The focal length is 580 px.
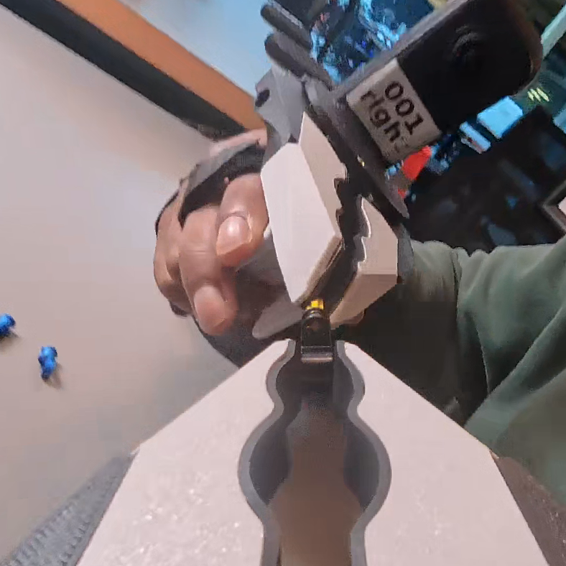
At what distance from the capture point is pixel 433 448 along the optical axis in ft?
0.302

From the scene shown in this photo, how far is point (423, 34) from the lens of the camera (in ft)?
0.868

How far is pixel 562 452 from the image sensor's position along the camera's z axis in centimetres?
27.9

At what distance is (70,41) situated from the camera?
66.5 cm

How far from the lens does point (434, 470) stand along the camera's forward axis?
87 millimetres

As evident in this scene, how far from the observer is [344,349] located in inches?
4.93

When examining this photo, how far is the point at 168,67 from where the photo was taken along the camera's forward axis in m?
0.664

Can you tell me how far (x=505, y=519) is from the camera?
76 mm

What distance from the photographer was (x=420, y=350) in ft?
1.455
